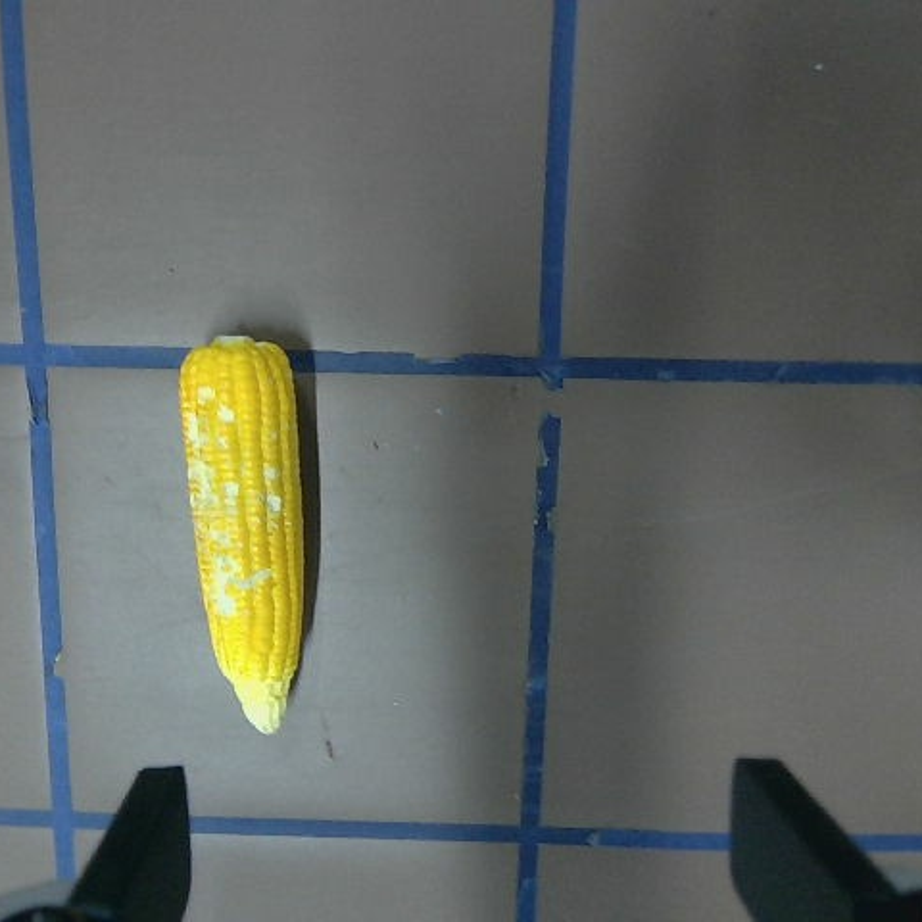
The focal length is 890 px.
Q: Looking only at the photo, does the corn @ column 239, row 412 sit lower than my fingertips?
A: no
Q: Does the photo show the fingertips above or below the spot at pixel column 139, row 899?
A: above
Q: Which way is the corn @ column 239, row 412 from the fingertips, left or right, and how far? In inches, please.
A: 2.9 to the left
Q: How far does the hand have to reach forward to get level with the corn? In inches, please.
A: 8.3
